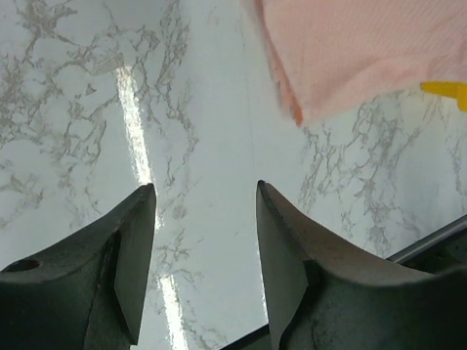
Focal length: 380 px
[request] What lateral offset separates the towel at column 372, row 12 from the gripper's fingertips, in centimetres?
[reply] 13.4 centimetres right
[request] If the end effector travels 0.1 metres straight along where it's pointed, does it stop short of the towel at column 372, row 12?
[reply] Yes
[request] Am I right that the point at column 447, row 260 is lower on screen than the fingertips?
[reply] Yes
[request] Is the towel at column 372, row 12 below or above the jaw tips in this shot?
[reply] Above
